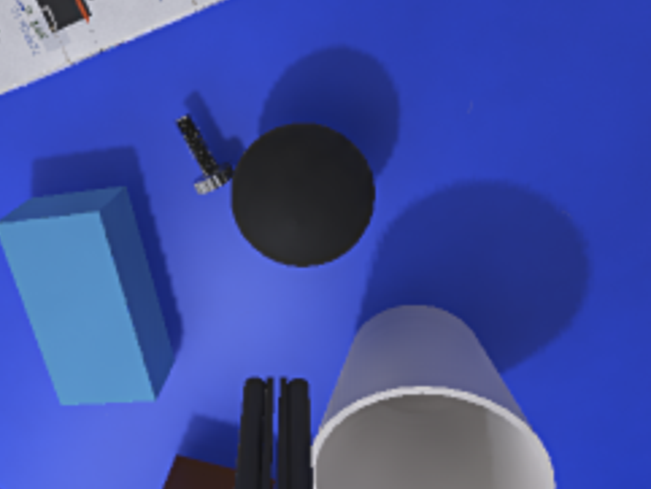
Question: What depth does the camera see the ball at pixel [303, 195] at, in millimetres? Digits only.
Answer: 217

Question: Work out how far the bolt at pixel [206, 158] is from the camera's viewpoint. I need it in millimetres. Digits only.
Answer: 258

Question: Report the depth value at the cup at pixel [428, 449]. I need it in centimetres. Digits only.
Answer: 29.9

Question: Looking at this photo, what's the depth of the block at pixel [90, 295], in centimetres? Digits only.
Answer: 27.0

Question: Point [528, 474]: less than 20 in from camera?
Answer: yes

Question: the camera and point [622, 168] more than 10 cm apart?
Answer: yes

